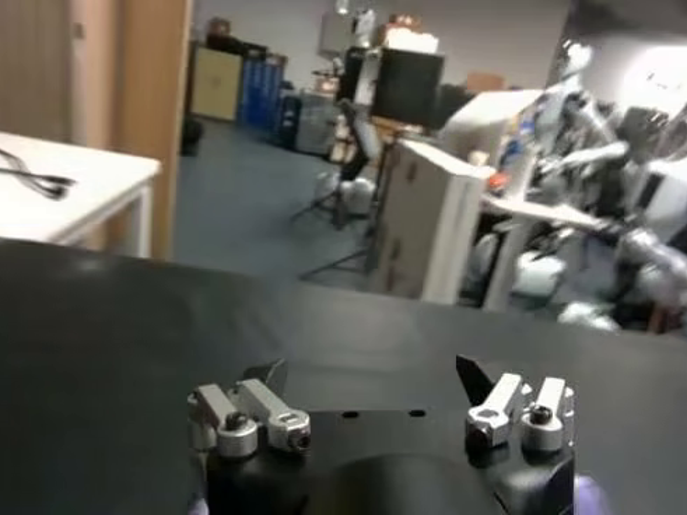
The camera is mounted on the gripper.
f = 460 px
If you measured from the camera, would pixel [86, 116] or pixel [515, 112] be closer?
Pixel [86, 116].
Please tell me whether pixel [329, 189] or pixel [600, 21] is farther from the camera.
Pixel [600, 21].
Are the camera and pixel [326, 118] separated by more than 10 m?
No.
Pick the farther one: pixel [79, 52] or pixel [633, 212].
Pixel [633, 212].
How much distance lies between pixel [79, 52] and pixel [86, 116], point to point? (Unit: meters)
0.24 m.
